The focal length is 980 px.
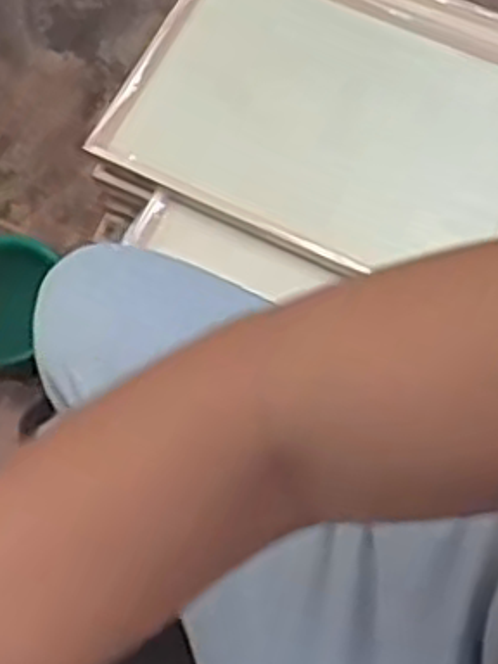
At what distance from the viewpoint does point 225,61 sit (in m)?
1.00

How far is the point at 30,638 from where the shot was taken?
1.026 ft

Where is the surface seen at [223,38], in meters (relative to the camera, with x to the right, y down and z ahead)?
(-0.026, -0.309, 1.005)

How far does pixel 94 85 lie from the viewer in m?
1.39

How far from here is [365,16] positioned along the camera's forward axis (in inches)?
40.40

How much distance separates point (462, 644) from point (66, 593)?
0.28 meters

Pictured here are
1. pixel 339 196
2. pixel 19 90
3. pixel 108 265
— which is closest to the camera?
pixel 108 265

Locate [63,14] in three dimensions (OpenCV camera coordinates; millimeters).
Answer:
(-284, -483, 1446)

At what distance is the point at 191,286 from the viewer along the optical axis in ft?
2.21

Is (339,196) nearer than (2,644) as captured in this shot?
No

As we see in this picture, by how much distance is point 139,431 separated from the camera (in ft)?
1.03

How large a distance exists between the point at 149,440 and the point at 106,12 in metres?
1.25

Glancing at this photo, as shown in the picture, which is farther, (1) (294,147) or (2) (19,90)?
(2) (19,90)

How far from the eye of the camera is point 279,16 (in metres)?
1.02

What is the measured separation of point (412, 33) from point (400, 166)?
166mm

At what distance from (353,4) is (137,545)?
84.9 cm

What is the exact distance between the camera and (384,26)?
3.362ft

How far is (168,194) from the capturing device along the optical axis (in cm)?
96.3

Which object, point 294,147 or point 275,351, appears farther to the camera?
point 294,147

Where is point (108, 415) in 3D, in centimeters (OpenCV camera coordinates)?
(-4.5, 2.6, 31.7)

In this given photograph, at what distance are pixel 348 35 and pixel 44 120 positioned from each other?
51.6 cm

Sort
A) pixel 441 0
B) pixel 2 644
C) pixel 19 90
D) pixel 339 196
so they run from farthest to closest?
pixel 19 90 > pixel 441 0 > pixel 339 196 > pixel 2 644

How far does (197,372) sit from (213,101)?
2.309 feet
